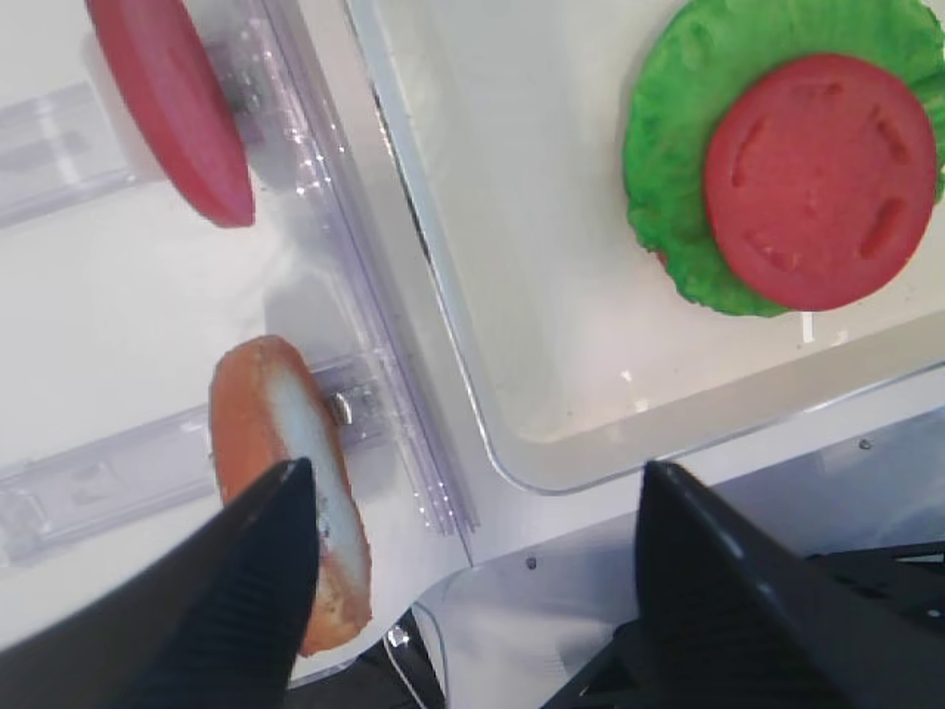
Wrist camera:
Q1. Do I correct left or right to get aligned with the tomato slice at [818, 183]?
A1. right

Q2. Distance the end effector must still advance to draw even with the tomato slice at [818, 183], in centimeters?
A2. 13

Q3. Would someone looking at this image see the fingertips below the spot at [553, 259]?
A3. yes

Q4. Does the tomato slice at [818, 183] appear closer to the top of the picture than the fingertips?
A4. yes

